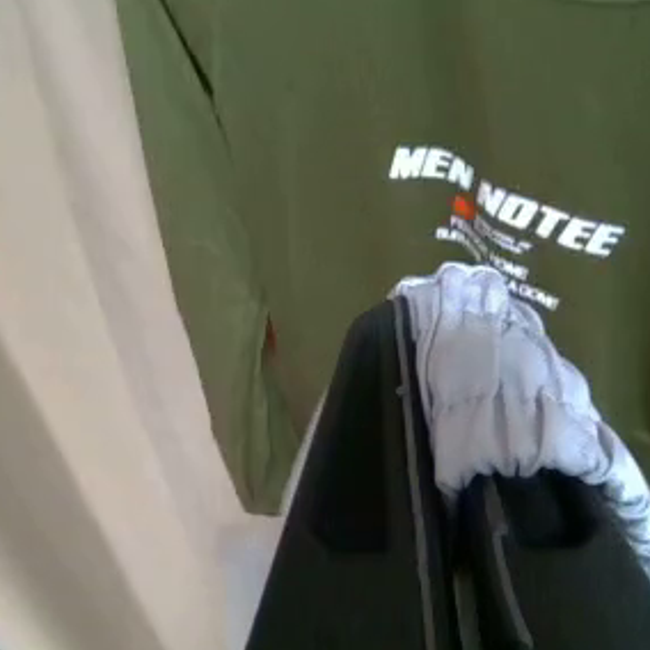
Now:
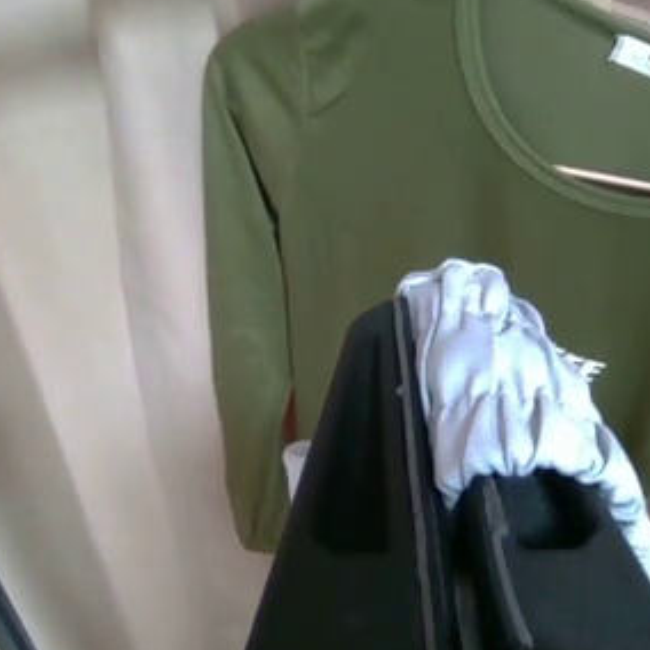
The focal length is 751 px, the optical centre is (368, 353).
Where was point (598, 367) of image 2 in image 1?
[614, 233]
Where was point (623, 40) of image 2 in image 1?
out of view
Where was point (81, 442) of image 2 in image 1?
[59, 399]
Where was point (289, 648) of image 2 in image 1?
on the gripper
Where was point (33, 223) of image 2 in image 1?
out of view
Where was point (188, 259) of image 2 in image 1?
[127, 160]
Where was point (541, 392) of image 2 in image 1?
on the gripper
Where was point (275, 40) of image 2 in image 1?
out of view
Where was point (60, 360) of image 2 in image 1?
[18, 301]
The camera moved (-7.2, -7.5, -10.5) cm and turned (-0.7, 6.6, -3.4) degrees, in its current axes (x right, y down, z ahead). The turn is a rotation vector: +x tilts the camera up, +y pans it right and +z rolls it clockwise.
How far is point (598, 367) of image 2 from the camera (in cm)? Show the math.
Same point in image 1: (614, 233)
Lens distortion: small
Corrected for the turn = (614, 233) rotated by (0.7, -6.6, 3.4) degrees = (528, 239)
Shift in y = 239 - 367 = -128 px
Pixels from centre = 239 - 353 = -114 px
Depth = (focal length * move down - pixels from centre * move ahead) / shift = (751 * (-7.5) - (-114) * (-10.5)) / (-128) = (-5632.5 - 1197) / (-128) = -6829.5 / (-128) = 53.4 cm
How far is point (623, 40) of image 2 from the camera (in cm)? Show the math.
Same point in image 1: out of view, so can't triangulate
Depth: about 40.7 cm
